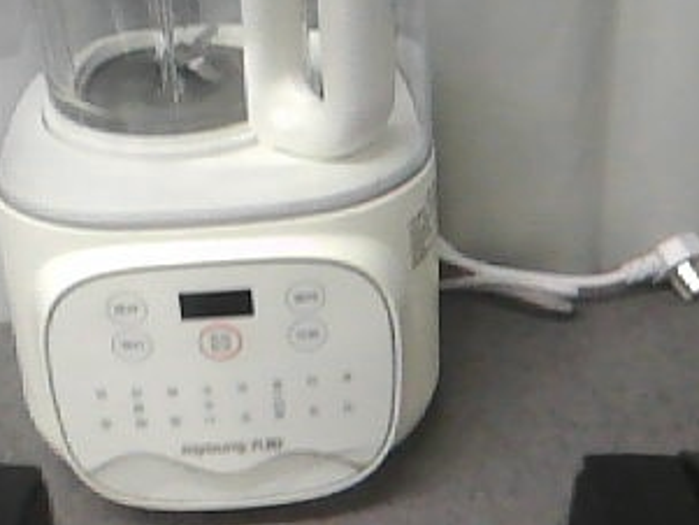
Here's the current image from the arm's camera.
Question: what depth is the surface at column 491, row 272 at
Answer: About 67.3 centimetres.

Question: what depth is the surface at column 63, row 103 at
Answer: About 51.2 centimetres.

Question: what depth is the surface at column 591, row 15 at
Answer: About 63.3 centimetres.

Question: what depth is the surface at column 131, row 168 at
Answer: About 47.4 centimetres.

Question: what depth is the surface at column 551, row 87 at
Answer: About 64.5 centimetres.

